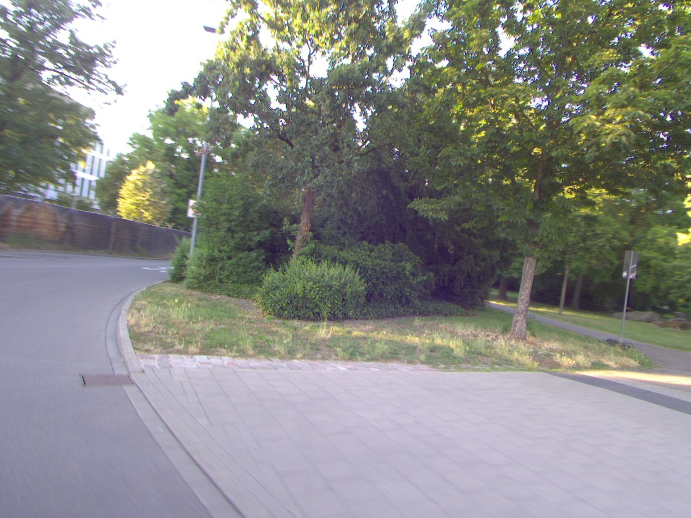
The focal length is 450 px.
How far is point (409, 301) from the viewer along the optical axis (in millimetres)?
14128

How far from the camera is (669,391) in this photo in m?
7.83

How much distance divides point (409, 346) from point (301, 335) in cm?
215

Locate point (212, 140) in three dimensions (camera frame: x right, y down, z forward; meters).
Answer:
(-3.25, -2.81, 11.15)

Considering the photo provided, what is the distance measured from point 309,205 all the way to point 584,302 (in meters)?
43.1

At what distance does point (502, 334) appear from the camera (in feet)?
40.0

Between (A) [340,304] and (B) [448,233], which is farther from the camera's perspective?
(B) [448,233]

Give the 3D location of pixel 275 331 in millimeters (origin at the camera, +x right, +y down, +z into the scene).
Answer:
(-1345, 1364, 8693)

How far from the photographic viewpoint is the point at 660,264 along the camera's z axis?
35.1 m

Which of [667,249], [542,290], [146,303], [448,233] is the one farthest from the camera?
[542,290]

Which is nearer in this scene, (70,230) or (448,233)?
(448,233)

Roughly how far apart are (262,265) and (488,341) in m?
7.27

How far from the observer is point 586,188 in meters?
12.3

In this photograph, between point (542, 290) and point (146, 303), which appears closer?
point (146, 303)

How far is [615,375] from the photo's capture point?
29.5 ft

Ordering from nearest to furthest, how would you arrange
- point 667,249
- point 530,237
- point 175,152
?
point 530,237 < point 667,249 < point 175,152

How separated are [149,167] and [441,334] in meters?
32.2

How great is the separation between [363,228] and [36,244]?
682 inches

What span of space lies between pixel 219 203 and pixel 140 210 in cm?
2470

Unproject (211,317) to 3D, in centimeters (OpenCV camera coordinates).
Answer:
(-278, 118, 933)

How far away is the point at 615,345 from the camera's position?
13788 mm

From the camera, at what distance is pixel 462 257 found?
17943 millimetres

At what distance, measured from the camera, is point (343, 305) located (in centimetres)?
1092
